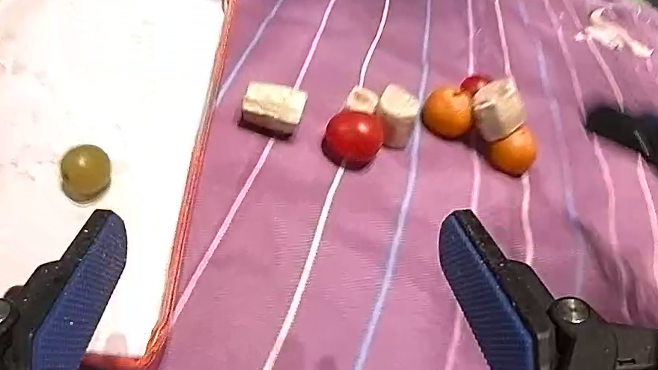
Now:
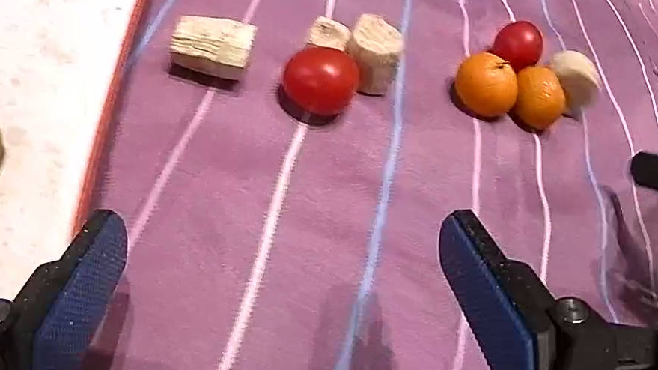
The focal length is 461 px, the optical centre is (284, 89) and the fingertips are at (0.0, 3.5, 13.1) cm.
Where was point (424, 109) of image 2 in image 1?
[435, 159]
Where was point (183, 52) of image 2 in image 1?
[252, 110]
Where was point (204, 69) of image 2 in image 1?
[268, 124]
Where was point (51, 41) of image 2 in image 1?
[143, 94]
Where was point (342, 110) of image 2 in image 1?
[371, 159]
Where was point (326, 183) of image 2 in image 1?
[356, 212]
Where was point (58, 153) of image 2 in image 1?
[158, 183]
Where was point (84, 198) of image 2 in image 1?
[186, 213]
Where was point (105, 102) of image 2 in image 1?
[197, 142]
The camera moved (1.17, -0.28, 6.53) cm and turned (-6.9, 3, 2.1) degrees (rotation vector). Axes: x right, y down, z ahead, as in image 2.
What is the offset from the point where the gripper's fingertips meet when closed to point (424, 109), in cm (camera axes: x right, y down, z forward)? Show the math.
Match in image 1: (435, 159)
Lens distortion: too large to triangulate
Depth by eye ≈ 22.7 cm
Right of the camera ≈ 7.2 cm
Down from the camera ≈ 1.0 cm
Offset = (right, down, depth) − fingertips = (7.2, 1.0, 22.7) − (0.0, 3.5, 13.1) = (7.2, -2.5, 9.6) cm
Between the fingers? no
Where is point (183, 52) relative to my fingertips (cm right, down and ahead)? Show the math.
Match in image 1: (252, 110)
Lens distortion: small
With the camera's turn undone = (252, 110) rotated by (6.9, -3, -2.1) degrees = (227, 56)
Disparity in x = 227 − 183 = 44 px
Pixels from centre = 227 − 284 = -57 px
Depth = (focal length × move right − pixels from centre × move ahead) / disparity = (461 × 1.17 − (-57) × 6.53) / 44 = (539.37 − (-372.21)) / 44 = 911.58 / 44 = 20.7 cm
Right of the camera = (x − centre x) × depth / focal length = (183 − 284) × 20.7 / 461 = -4.5 cm
Down from the camera = (y − centre y) × depth / focal length = (52 − 89) × 20.7 / 461 = -1.7 cm
Offset = (right, down, depth) − fingertips = (-4.5, -1.7, 20.7) − (0.0, 3.5, 13.1) = (-4.5, -5.2, 7.6) cm
Between the fingers? no
